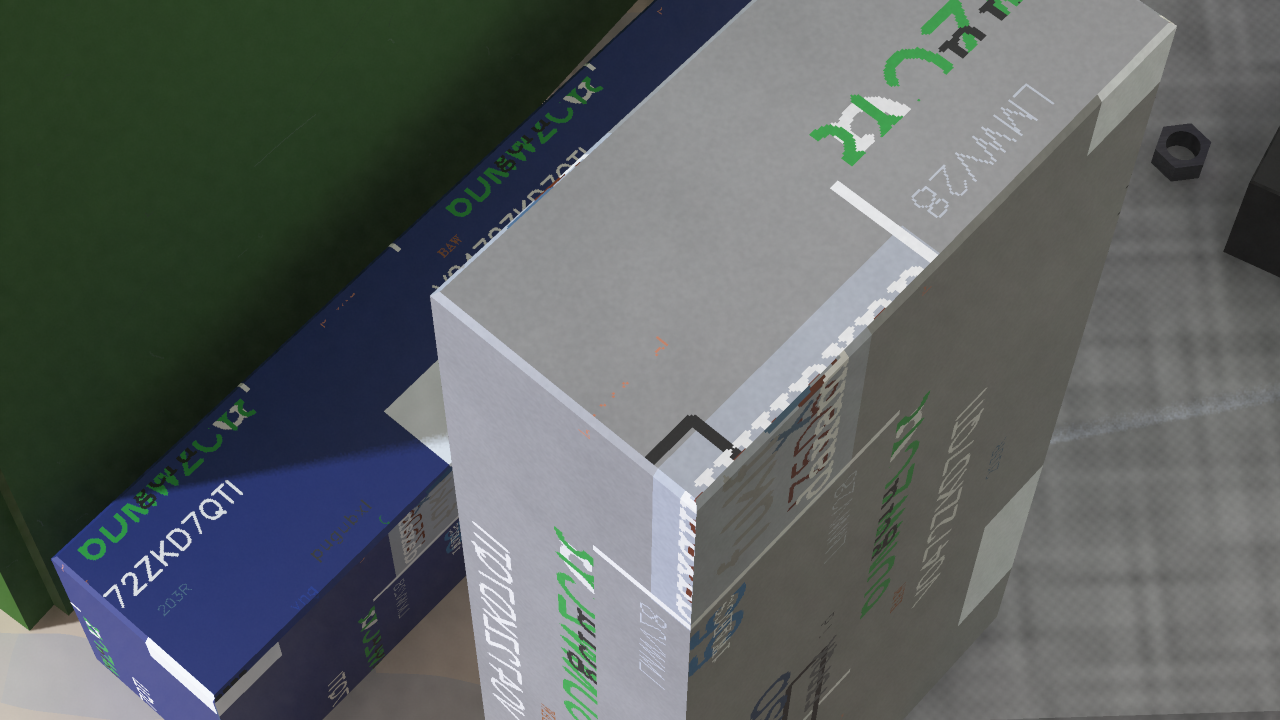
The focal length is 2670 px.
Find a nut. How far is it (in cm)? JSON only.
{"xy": [1186, 140], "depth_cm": 51.8}
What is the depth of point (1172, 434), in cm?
49.0
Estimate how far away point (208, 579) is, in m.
0.43
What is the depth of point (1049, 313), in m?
0.36
